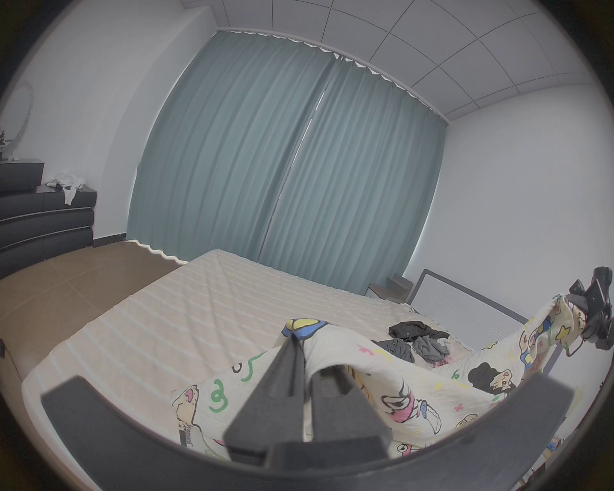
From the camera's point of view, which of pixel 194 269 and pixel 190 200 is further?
pixel 190 200

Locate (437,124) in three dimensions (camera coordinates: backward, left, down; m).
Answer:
(-1.511, -1.734, -1.598)

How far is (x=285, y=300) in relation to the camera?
3.001 feet

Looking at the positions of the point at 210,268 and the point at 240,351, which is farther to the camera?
the point at 210,268

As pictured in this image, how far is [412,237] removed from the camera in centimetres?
176.7

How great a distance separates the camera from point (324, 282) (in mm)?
1719

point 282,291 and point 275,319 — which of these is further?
point 282,291

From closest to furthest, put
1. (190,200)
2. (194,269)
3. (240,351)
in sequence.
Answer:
(240,351)
(194,269)
(190,200)

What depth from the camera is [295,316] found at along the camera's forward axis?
0.80 m

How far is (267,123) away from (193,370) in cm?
181.2

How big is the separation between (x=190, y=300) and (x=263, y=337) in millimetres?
345

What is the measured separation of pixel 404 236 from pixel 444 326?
1053mm

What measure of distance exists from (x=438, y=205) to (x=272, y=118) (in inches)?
79.60

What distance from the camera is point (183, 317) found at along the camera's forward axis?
1.569 feet

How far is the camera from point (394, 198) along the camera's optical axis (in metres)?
1.64

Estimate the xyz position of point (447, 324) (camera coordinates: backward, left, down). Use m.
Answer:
(-1.051, -1.193, 0.676)

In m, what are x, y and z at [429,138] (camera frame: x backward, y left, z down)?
(-1.542, -1.527, -1.330)

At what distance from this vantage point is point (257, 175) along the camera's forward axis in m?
1.43

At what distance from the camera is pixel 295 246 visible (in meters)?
1.60

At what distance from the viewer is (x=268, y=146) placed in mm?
1384

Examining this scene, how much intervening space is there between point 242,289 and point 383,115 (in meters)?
2.16

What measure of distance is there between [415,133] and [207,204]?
2.45 m

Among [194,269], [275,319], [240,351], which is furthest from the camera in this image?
[194,269]
